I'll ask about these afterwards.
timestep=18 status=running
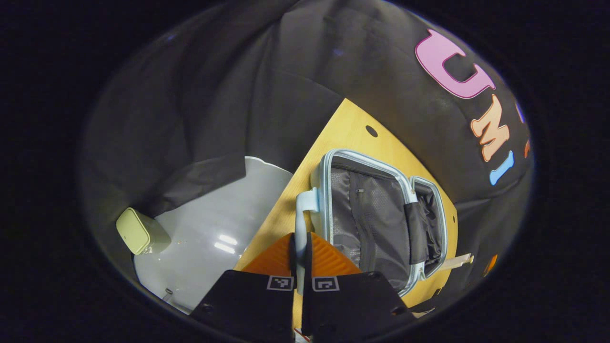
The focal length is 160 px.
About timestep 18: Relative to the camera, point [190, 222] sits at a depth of 56.0 cm.
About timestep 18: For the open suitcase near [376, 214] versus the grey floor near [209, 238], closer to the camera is the open suitcase.
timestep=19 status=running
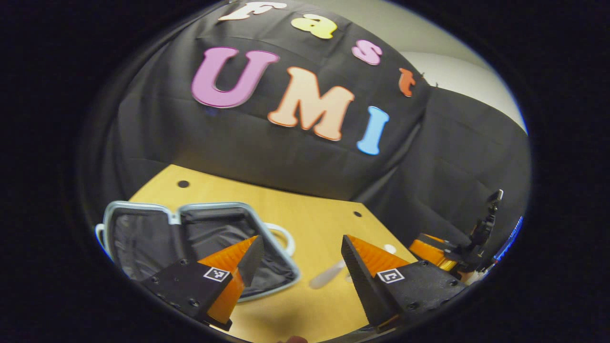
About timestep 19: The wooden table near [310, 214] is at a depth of 64.2 cm.
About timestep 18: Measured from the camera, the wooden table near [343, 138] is 38.8 cm away.
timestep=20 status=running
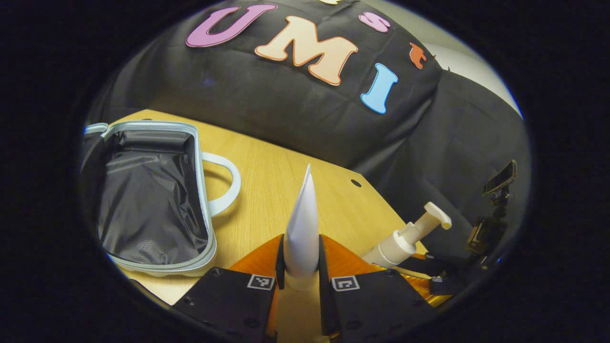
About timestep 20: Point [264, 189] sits 32.8 cm from the camera.
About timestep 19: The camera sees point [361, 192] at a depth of 91.3 cm.
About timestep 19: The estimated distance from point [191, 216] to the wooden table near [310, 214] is 47.3 cm.
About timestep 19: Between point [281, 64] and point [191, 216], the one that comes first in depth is point [191, 216].
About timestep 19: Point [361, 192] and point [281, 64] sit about 90.7 cm from each other.
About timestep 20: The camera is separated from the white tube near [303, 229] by 9.9 cm.
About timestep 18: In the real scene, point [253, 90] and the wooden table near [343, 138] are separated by 45.6 cm, point to point.
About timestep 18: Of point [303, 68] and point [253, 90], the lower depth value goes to point [303, 68].
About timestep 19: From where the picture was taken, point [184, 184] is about 47.7 cm away.
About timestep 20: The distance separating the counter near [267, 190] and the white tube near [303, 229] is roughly 24.7 cm.
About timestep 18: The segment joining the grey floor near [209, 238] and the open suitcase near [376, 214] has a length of 73.4 cm.
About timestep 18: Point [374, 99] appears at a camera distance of 47.0 cm.
